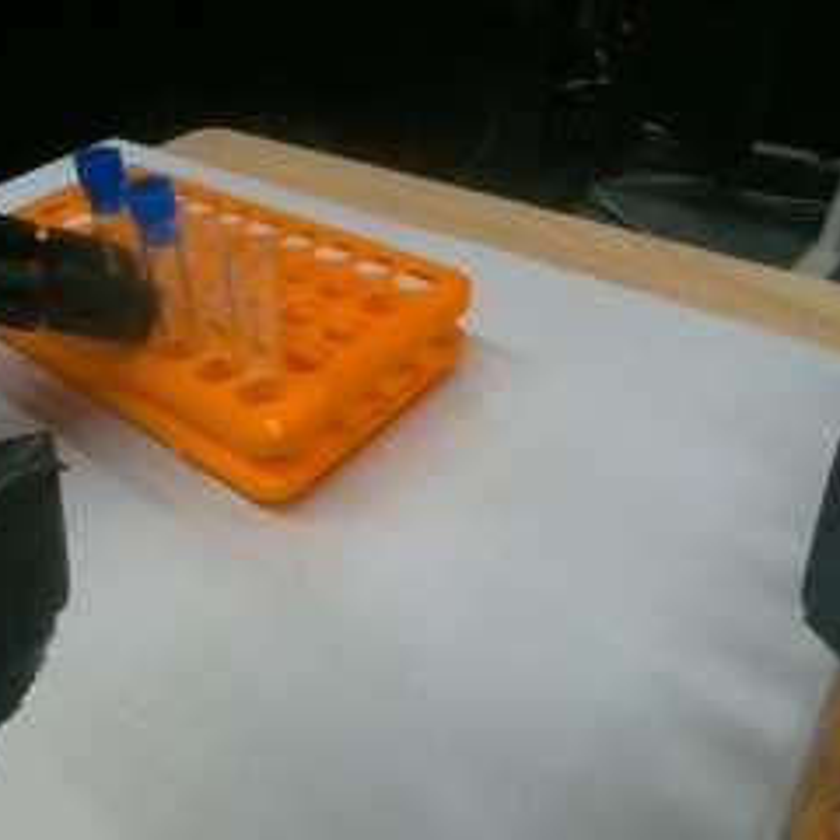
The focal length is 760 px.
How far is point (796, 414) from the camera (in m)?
0.31
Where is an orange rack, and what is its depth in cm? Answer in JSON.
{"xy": [376, 302], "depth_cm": 31.0}
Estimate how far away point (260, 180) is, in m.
0.57
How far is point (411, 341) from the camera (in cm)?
29.3
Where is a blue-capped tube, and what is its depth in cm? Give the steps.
Location: (148, 190)
Endpoints: (146, 175), (189, 356)
Size in pixels = sqrt((189 - 146)^2 + (356 - 175)^2) = 186 px
Real size ≈ 6.7 cm
Distance = focal length * real size / size in pixels = 760 * 6.7 / 186 = 27.4 cm
